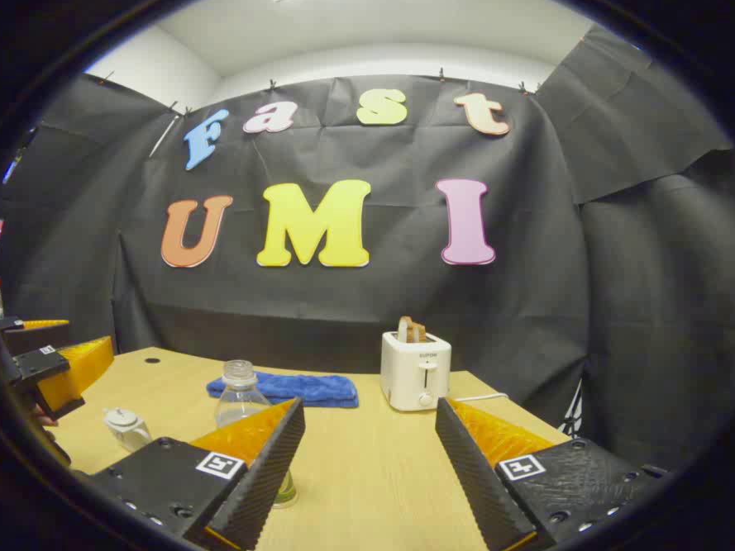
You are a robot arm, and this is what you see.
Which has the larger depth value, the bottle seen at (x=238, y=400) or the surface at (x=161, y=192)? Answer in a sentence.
The surface at (x=161, y=192) is further.
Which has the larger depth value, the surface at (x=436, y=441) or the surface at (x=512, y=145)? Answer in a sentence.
The surface at (x=512, y=145) is further.
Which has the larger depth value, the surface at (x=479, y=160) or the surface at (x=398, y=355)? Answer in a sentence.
The surface at (x=479, y=160) is further.
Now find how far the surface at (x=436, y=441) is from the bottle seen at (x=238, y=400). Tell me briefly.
Just about 34.8cm.
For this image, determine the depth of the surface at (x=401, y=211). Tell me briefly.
Somewhere near 78.7cm.
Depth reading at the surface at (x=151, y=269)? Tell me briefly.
Roughly 83.6cm from the viewpoint.
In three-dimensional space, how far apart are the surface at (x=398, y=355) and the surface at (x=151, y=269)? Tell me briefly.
Around 104.4cm.
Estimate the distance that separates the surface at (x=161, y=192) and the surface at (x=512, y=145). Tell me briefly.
Estimated: 152.1cm.
